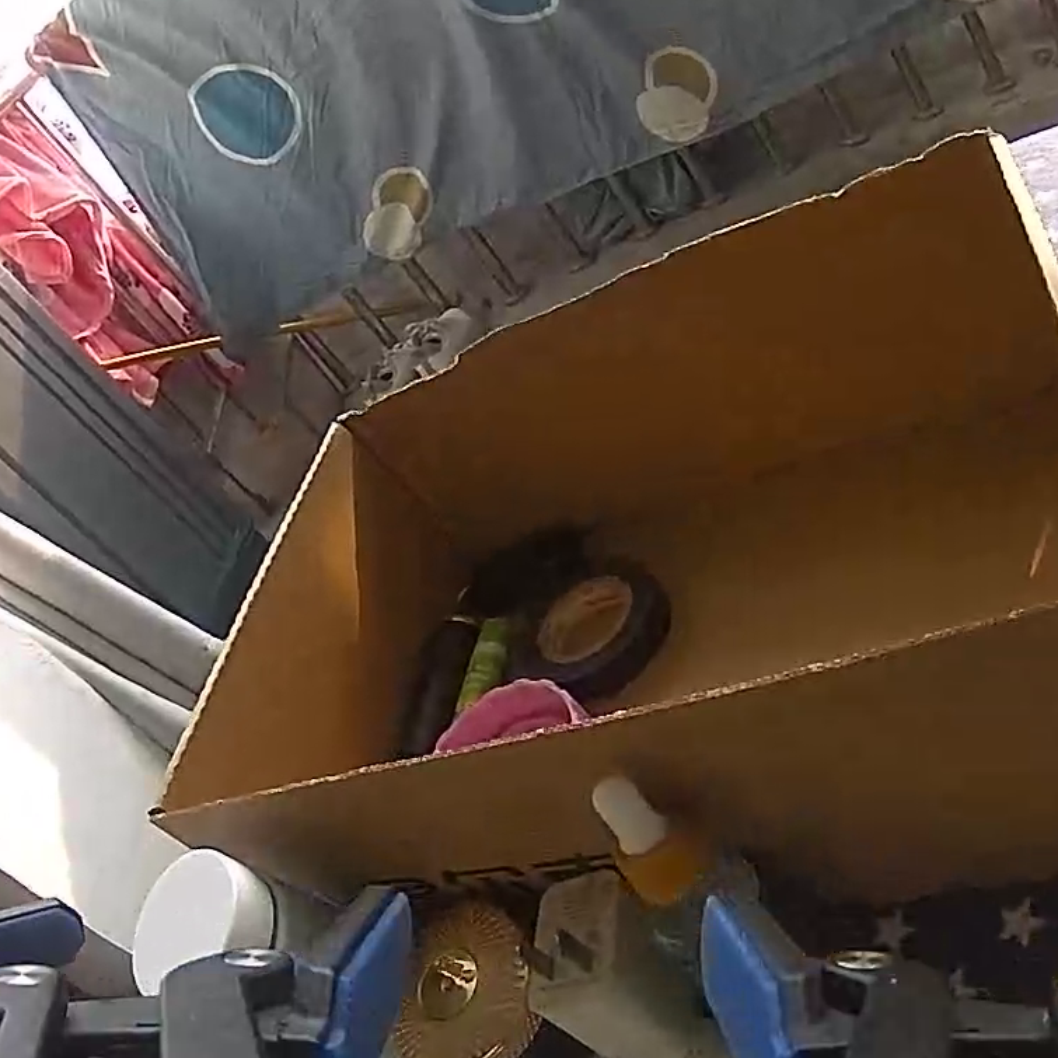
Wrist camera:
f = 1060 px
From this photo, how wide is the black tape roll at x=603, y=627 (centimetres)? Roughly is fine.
6 centimetres.
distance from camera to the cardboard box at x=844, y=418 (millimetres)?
433 millimetres.
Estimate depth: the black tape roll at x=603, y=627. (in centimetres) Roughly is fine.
46 centimetres.
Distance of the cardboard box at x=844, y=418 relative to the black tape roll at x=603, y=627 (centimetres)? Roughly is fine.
14 centimetres.
